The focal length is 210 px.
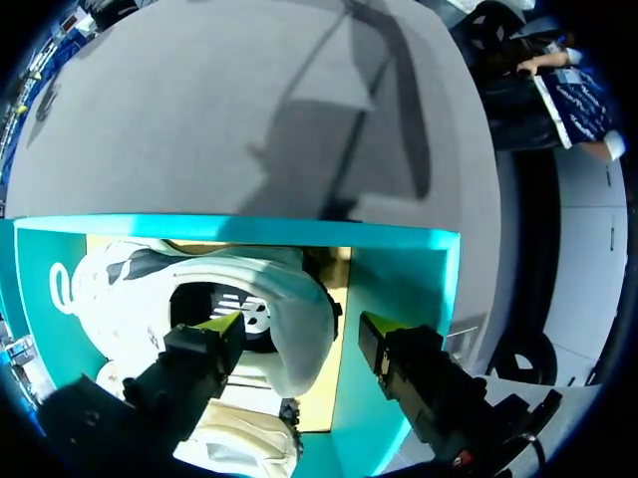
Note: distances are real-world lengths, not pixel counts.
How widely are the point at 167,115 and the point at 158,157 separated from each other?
0.193ft

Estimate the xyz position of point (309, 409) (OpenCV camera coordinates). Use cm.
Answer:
(-0.3, 22.2, 20.7)

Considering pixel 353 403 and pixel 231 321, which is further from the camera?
pixel 353 403

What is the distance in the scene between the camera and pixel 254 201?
199 millimetres

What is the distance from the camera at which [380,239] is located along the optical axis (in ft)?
0.220

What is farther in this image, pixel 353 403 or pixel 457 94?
pixel 457 94

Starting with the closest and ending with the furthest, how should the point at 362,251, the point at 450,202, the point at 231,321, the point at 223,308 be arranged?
the point at 231,321
the point at 223,308
the point at 362,251
the point at 450,202

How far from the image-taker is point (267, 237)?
63 mm

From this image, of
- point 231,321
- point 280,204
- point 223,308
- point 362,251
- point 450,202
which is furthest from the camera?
point 450,202

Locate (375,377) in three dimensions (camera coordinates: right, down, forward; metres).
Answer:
(0.046, 0.102, 0.125)

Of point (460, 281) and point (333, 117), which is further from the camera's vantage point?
point (460, 281)

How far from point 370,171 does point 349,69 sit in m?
0.149

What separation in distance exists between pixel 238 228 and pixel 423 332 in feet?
0.272

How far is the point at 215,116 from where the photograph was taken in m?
0.190

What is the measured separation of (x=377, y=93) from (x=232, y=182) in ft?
0.677

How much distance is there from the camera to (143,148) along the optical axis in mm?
179

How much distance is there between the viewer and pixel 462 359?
0.811ft

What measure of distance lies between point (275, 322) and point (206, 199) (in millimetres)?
157

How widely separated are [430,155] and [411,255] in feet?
0.630

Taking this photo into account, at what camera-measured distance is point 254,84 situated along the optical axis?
0.632ft

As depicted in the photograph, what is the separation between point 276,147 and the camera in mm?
200

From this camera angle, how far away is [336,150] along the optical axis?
207 mm

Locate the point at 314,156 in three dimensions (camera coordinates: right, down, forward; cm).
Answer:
(0.3, -8.3, 20.5)
